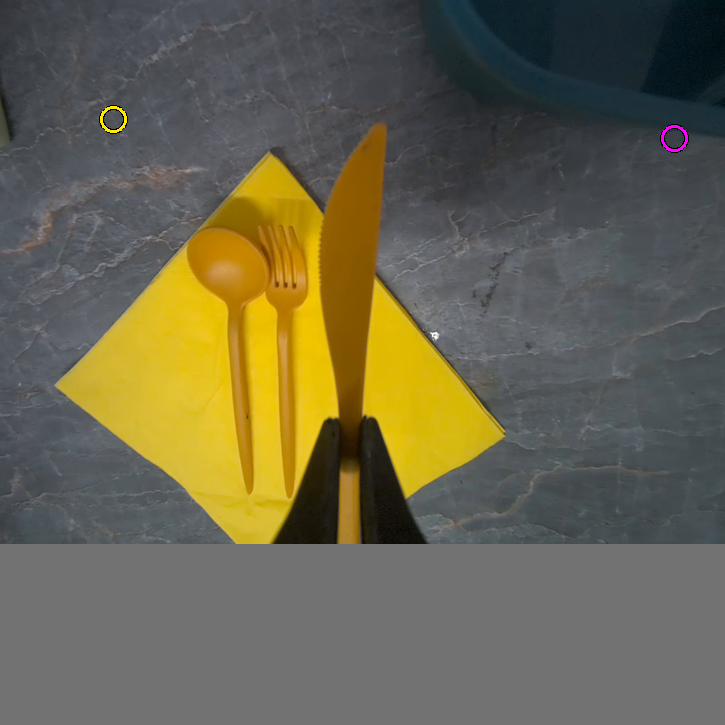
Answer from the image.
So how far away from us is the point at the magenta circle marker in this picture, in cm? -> That's 14.3 cm.
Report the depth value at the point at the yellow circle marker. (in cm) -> 14.4 cm.
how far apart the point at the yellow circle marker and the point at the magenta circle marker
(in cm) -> Somewhere around 26.6 cm.
